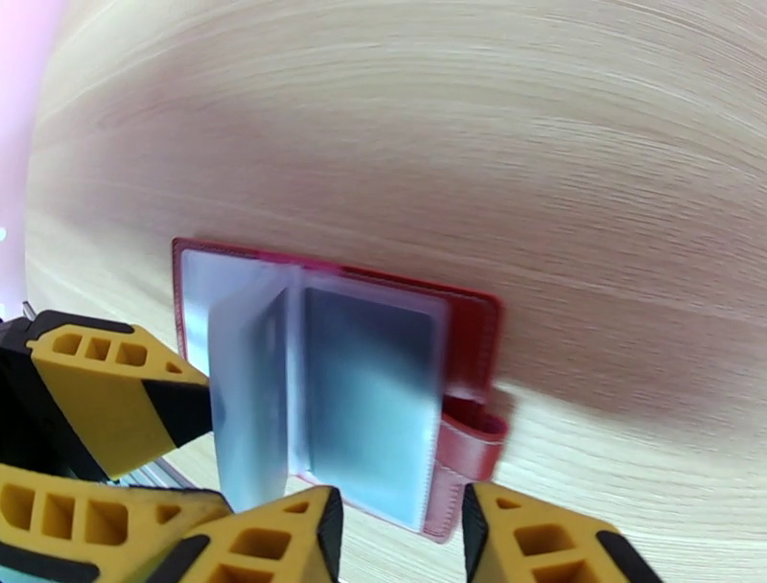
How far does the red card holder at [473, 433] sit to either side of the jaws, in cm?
2.1 cm to the right

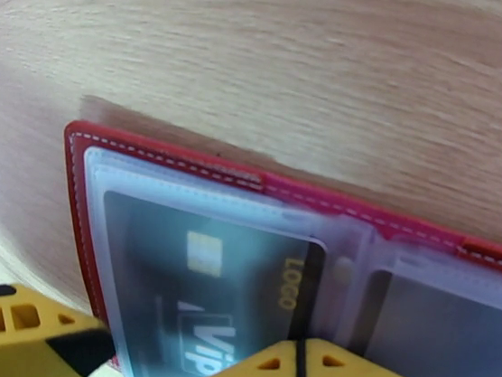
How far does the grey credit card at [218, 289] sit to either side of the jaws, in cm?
2.2 cm to the left

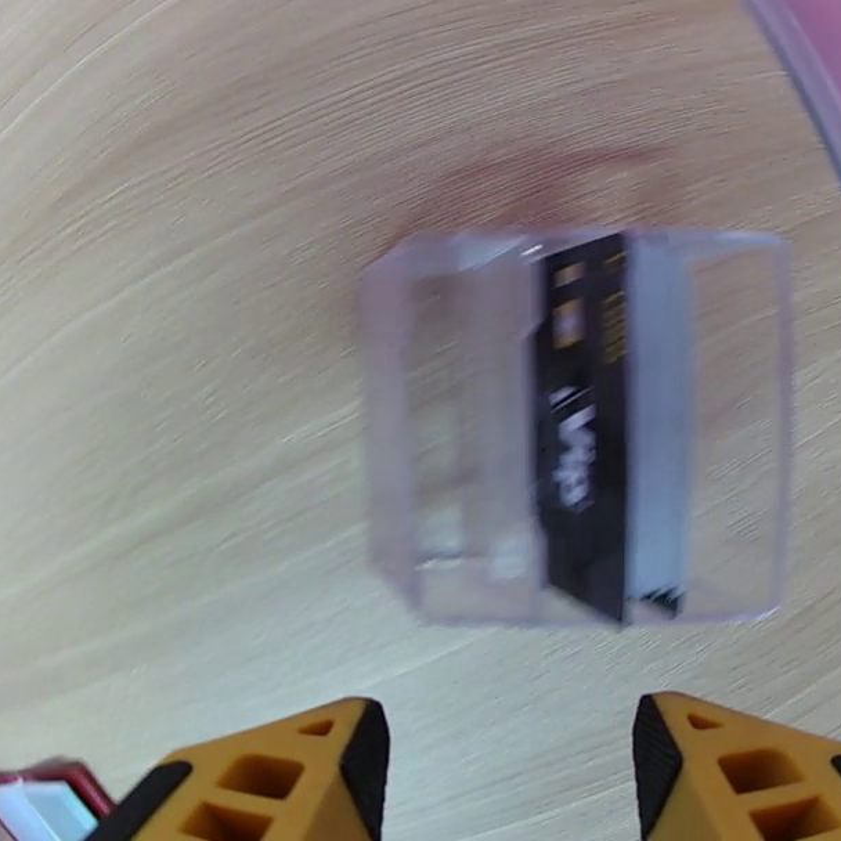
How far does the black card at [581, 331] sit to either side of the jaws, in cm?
1.7 cm to the right

